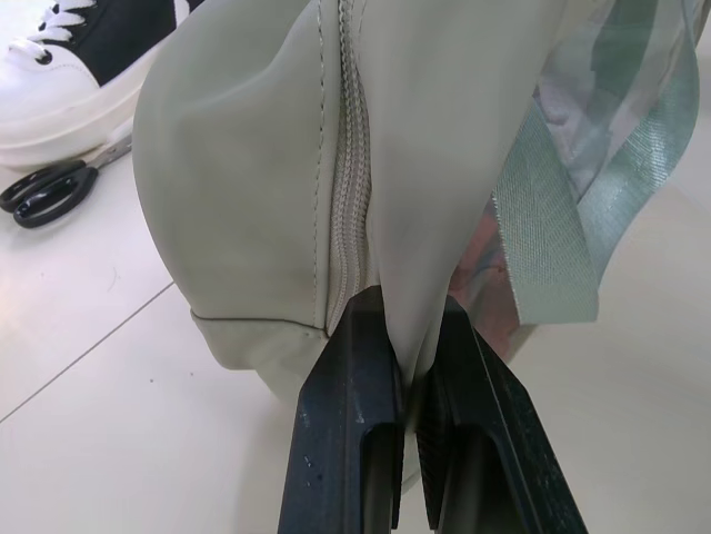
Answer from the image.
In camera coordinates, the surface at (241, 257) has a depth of 10.6 cm.
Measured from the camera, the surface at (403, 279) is 6.4 cm away.
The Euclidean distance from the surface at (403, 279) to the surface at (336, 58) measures 4.1 cm.
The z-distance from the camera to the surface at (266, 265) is 10.7 cm.
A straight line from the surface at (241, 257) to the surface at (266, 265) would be 0.6 cm long.
